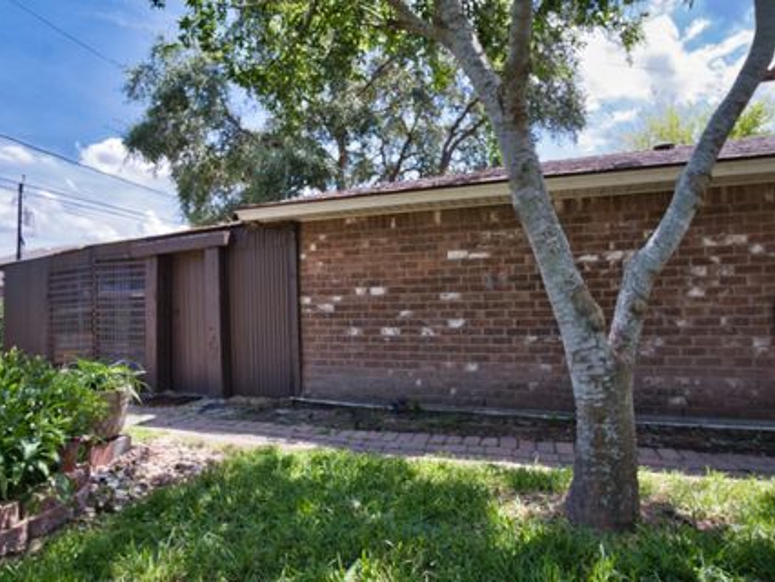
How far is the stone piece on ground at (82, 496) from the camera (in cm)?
289.8
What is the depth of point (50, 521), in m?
2.65
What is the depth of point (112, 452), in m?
3.49
